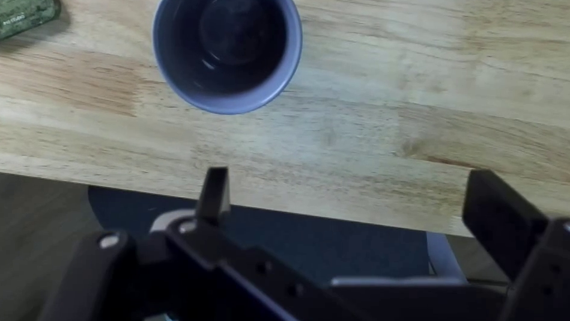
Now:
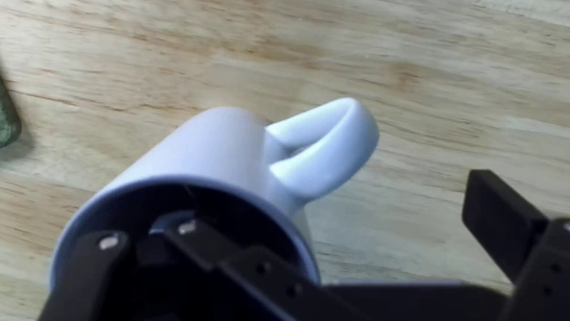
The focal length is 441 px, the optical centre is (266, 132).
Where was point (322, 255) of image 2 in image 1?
[283, 92]
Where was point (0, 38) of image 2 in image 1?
out of view
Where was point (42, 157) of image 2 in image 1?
[77, 30]
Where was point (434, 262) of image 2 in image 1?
[360, 91]
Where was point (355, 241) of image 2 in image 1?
[305, 79]
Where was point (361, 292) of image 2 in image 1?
on the gripper
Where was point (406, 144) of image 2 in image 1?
[333, 3]
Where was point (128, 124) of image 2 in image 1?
[138, 1]
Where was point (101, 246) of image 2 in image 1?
on the gripper
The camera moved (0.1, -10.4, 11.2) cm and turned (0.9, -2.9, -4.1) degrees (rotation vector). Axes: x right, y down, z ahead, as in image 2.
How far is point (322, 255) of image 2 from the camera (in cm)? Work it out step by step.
In image 1: (283, 92)
Lens distortion: small
Without the rotation = (283, 92) rotated by (-0.9, 2.9, 4.1) degrees = (308, 101)
Disparity in y = 101 - 255 = -154 px
Pixels from centre = 101 - 132 = -31 px
Depth = (focal length · move down - pixels from centre · move ahead) / disparity = (441 · (-10.4) - (-31) · 11.2) / (-154) = (-4586.4 - (-347.2)) / (-154) = -4239.2 / (-154) = 27.5 cm
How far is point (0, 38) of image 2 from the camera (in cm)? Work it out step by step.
In image 1: out of view, so can't triangulate
Depth ≈ 24.4 cm
